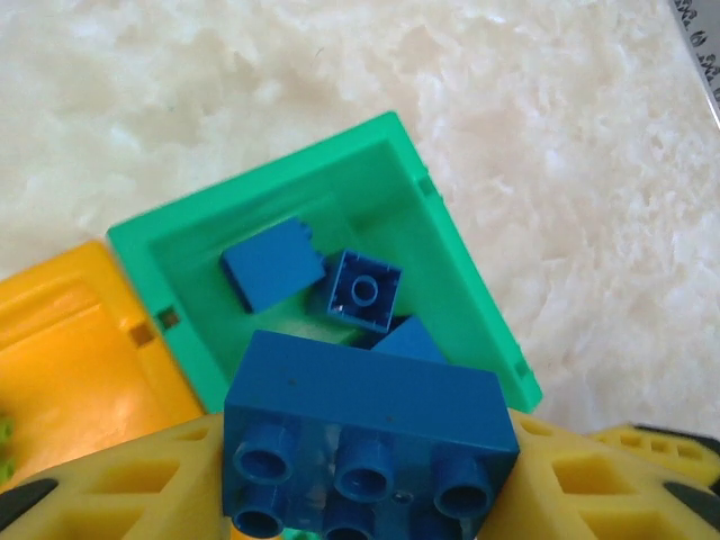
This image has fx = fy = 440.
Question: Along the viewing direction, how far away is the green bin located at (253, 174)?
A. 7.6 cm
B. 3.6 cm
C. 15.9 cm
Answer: C.

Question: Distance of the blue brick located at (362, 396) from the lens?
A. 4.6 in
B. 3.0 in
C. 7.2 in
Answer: B.

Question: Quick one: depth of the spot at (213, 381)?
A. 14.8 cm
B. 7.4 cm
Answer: A.

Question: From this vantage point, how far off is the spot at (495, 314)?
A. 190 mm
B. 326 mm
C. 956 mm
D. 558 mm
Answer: A.

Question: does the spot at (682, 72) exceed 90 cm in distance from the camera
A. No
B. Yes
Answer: A.

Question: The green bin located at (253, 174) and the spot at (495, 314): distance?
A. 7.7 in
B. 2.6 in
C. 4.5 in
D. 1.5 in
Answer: C.

